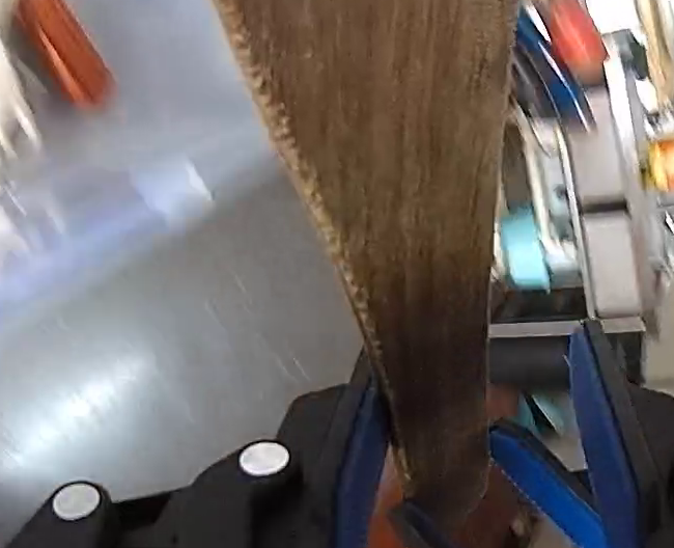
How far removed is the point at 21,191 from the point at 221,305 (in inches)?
5.37

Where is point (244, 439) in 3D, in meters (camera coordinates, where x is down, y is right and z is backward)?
(0.096, -0.057, -0.364)

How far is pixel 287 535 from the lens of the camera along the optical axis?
78mm

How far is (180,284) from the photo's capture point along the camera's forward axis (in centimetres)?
33.7

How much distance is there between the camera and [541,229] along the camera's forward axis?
91.69 inches

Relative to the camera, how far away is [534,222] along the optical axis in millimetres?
2333

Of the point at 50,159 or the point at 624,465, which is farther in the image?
the point at 50,159

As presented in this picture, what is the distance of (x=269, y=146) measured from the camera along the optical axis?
0.400 metres

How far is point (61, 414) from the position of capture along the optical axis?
0.270m

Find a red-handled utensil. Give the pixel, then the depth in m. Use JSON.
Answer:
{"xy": [65, 29], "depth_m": 0.243}

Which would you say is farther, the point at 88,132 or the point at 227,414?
the point at 227,414

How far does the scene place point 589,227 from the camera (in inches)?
80.71

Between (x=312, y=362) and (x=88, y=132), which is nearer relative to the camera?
(x=88, y=132)

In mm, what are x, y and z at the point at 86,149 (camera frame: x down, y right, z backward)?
(-55, -124, -289)

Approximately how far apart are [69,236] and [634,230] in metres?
2.008

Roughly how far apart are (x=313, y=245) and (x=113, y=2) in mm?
207

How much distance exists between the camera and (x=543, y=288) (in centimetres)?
247.9

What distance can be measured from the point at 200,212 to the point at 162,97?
0.066 m
